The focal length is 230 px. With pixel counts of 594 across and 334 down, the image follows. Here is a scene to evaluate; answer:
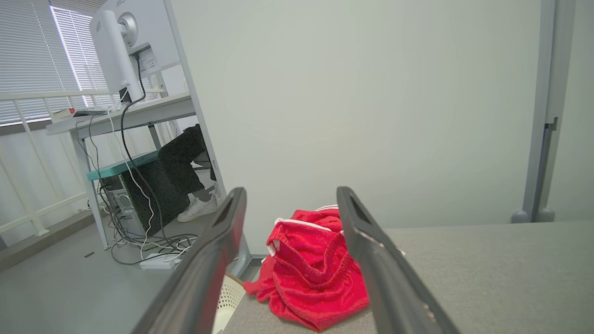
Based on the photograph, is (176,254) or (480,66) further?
(176,254)

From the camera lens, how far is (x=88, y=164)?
1245mm

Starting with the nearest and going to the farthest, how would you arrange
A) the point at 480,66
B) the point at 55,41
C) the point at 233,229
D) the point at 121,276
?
the point at 233,229 → the point at 480,66 → the point at 121,276 → the point at 55,41

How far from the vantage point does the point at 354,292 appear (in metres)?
0.307

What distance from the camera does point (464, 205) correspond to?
25.36 inches

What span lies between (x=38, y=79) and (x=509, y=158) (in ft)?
9.684

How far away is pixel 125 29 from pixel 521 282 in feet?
4.417

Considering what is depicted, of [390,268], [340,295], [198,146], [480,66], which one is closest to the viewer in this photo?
[390,268]

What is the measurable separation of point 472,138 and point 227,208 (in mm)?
707

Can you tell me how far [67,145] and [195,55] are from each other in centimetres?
195.5

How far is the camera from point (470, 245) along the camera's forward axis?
36.5 cm

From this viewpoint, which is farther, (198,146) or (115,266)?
(198,146)

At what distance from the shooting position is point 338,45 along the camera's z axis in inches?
24.06

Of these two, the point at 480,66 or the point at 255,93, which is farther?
the point at 255,93

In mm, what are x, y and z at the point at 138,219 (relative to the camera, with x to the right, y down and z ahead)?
(-949, 377, 1391)

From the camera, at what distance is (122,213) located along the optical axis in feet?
4.596

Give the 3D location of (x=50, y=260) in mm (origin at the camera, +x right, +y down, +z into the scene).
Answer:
(-1617, 689, 1445)

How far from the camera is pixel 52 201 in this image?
1.737 meters

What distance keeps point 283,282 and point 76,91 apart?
8.764 ft

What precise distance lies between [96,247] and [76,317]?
30.62 inches

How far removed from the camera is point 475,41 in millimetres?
527

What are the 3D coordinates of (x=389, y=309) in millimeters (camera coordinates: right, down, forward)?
(24, 37, 55)

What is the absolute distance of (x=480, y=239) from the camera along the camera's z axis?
1.228ft
